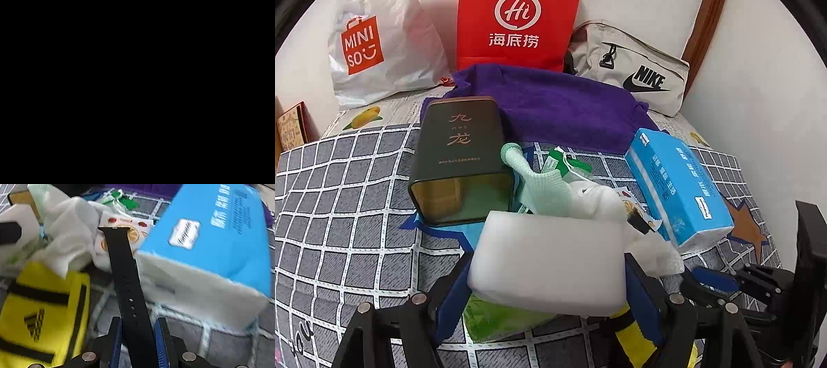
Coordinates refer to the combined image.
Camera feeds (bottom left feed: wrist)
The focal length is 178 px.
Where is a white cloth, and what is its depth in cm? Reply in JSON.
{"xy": [69, 236], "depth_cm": 13.3}
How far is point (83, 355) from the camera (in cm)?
7.6
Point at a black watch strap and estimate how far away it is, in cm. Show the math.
Pixel: (127, 289)
Opposite edges: (118, 303), (144, 298)
Span in pixels = sqrt((144 - 118)**2 + (303 - 298)**2) = 26 px
Physical span ~ 1.9 cm
Distance = focal length * physical span / span in pixels = 178 * 1.9 / 26 = 13.0 cm
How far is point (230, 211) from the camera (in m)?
0.118
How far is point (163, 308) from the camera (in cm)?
13.7
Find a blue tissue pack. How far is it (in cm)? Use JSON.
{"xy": [210, 236], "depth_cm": 10.3}
